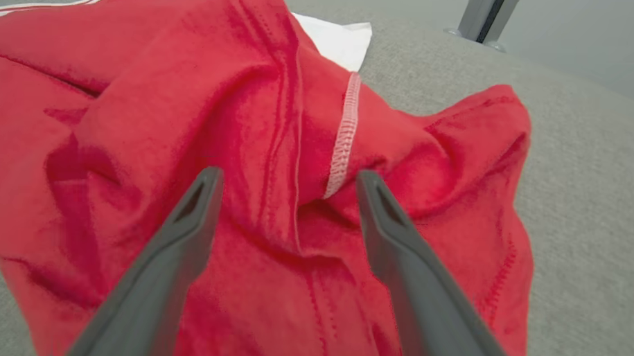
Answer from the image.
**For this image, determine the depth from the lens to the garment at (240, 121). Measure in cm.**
12.7 cm

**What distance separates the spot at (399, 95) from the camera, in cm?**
21.5 cm

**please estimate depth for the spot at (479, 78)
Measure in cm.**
24.8 cm

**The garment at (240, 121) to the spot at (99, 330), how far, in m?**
0.085 m

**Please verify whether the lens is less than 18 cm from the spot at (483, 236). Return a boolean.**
True

